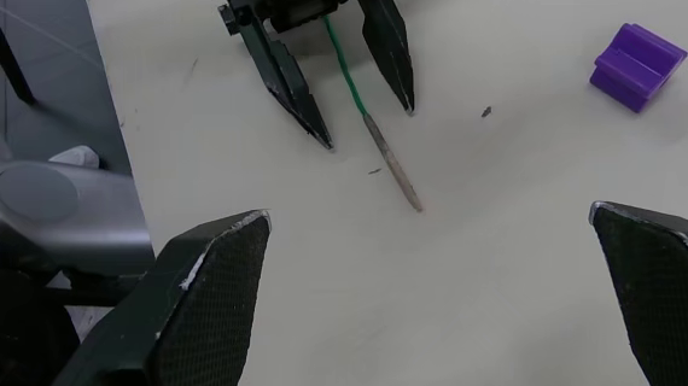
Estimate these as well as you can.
Estimate the purple block's real width, not how big it looks in the image. Measure in m. Tell me briefly. Answer: The width across the purple block works out to 0.030 m.
